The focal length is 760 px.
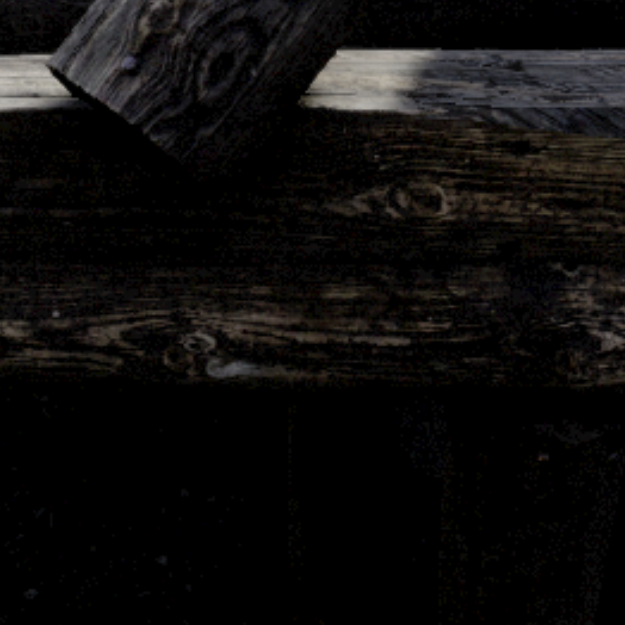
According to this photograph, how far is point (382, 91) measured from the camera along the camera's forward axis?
1765 millimetres

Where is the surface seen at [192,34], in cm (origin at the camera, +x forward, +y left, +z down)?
(139, 22, -51)

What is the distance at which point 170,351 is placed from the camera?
1.90 meters

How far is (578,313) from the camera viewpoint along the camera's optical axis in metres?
1.92

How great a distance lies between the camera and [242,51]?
1442mm

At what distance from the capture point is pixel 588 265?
1925mm

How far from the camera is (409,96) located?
5.73 feet

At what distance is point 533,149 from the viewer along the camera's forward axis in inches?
68.6

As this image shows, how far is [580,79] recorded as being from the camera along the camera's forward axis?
1.92 meters

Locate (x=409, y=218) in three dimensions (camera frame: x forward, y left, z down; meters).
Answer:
(1.82, -0.23, -0.22)

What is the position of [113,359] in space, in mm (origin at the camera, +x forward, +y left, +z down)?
(1905, 504, 119)

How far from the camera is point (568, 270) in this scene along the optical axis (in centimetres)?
191
